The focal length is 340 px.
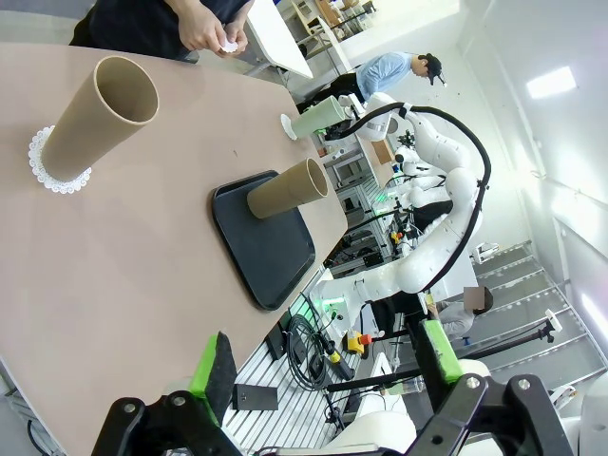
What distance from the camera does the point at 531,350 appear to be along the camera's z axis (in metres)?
3.047

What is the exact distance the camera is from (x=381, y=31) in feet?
12.242

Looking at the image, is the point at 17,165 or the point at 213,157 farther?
the point at 213,157

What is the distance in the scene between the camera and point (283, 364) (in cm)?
88.4

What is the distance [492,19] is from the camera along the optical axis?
3154mm

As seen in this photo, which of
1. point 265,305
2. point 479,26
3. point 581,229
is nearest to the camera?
point 265,305

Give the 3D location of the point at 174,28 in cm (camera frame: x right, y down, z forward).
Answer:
(-29.1, -45.9, 64.5)

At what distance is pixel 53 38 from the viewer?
1158 mm

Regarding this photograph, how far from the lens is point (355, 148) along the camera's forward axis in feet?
8.595

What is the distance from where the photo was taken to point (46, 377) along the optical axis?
0.857 ft

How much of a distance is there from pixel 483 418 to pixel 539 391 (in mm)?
18

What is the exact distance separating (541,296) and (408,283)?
3945mm

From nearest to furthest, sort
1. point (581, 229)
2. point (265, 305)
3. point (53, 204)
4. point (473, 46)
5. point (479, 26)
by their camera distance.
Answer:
point (53, 204) < point (265, 305) < point (581, 229) < point (479, 26) < point (473, 46)

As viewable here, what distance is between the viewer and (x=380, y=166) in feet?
8.890

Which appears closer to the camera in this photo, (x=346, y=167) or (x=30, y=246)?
(x=30, y=246)

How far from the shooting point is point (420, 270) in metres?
1.043

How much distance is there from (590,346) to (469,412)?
407.1 cm

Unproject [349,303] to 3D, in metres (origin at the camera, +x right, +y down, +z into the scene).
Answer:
(0.160, 0.251, 1.172)

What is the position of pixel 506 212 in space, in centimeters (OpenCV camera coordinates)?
(308.0, -28.6, 457.6)

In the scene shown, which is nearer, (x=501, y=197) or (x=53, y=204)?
(x=53, y=204)

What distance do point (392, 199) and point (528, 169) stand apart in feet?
8.793

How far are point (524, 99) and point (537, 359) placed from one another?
2.989 metres

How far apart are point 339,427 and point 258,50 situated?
1.450 meters
